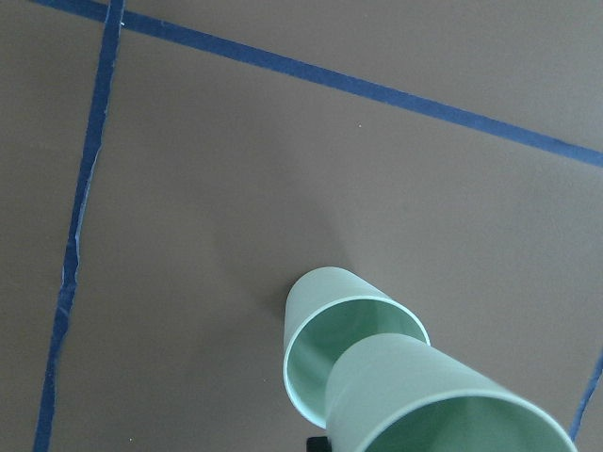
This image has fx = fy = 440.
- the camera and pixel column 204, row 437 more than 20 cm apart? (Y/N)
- Y
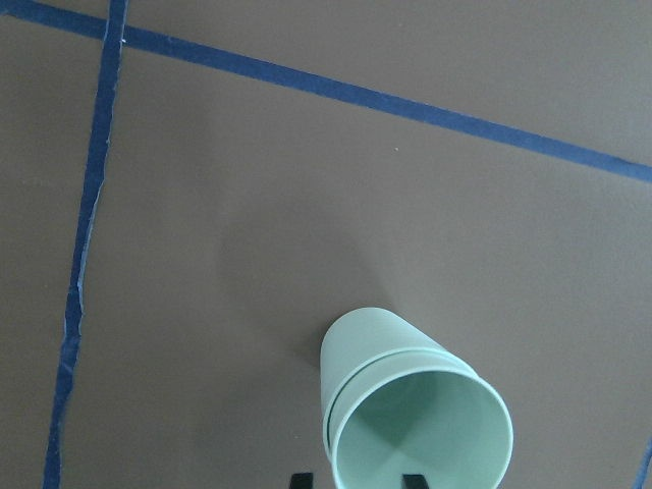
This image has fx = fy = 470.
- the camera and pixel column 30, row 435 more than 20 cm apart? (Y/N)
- Y
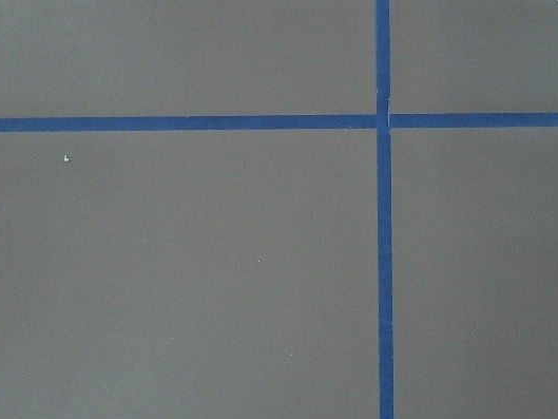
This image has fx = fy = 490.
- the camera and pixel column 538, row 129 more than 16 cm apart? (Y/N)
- Y
